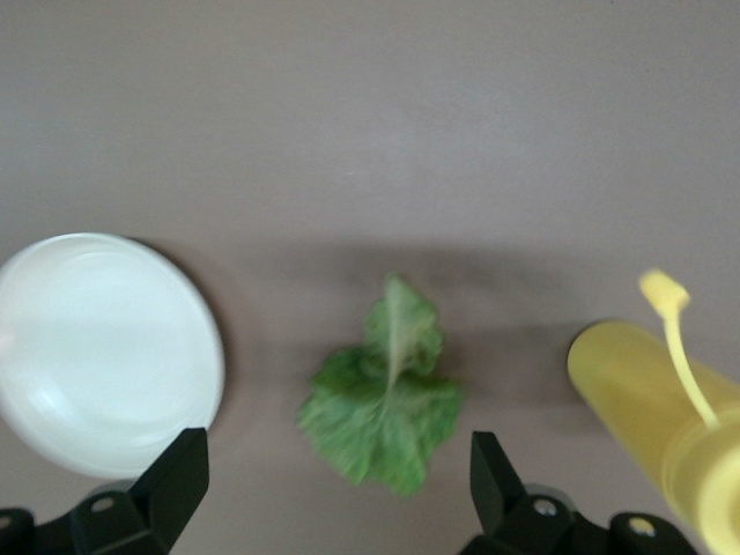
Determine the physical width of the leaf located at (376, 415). Approximately 10.6 cm.
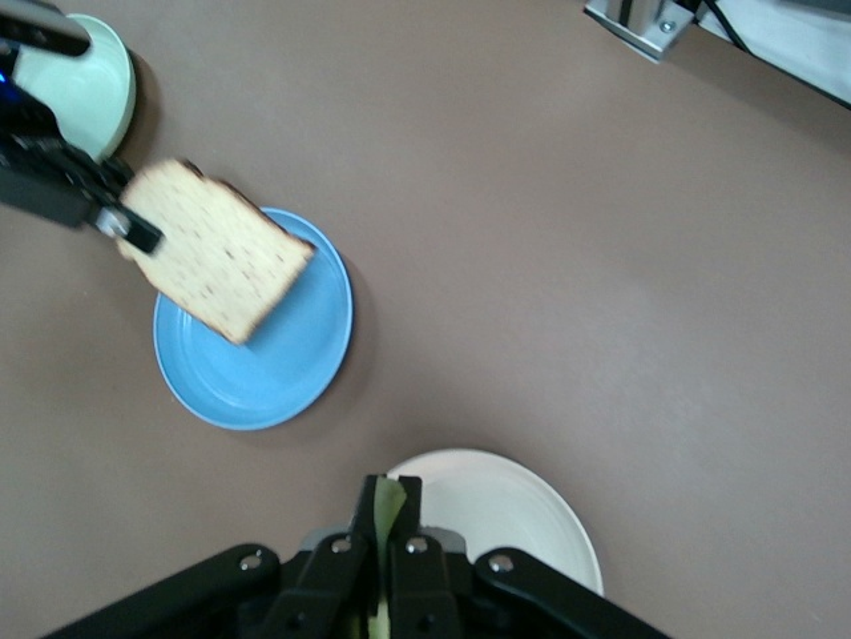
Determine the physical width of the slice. Approximately 9.8 cm.
